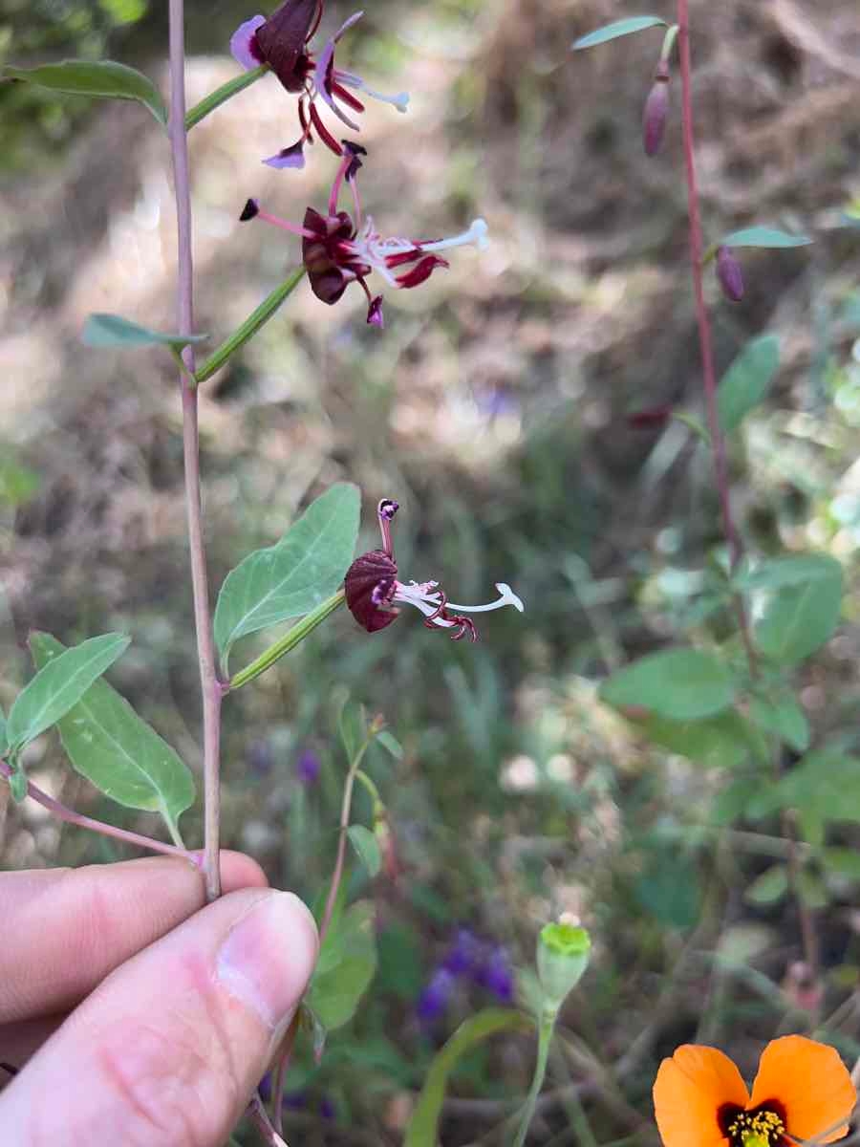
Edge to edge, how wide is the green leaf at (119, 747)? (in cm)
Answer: approx. 0.9 centimeters
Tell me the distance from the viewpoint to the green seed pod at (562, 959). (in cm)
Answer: approx. 18.8 centimeters
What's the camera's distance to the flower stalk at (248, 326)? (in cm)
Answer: approx. 16.6 centimeters
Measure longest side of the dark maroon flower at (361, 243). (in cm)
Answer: approx. 2.5 centimeters
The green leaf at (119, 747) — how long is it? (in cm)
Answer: approx. 2.7 centimeters
